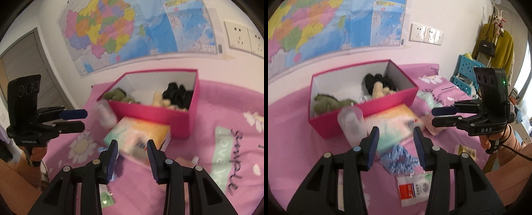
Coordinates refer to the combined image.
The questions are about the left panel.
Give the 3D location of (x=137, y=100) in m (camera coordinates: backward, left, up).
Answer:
(-0.390, -0.017, 0.058)

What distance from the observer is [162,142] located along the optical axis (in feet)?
0.58

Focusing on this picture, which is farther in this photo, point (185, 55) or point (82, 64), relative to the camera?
point (82, 64)

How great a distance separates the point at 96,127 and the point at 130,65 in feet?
0.97

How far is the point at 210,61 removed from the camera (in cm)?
21.3

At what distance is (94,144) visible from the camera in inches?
11.83

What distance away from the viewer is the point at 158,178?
6.7 centimetres

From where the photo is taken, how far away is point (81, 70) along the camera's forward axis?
26.46 inches

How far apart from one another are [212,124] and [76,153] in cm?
41.7

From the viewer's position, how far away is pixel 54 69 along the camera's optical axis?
100.4 cm

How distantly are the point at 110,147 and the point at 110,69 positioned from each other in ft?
1.61

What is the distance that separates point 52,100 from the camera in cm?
108.7

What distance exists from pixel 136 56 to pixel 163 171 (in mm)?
405

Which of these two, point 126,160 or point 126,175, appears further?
point 126,160

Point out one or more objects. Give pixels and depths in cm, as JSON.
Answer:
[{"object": "pink bed", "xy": [214, 115], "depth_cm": 21.5}, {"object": "box", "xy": [157, 114], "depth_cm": 19.6}]

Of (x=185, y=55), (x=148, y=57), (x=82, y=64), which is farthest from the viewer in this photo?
(x=82, y=64)

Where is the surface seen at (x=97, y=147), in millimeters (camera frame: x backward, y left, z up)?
(-284, 106, -96)

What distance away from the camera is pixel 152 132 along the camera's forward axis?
0.637ft
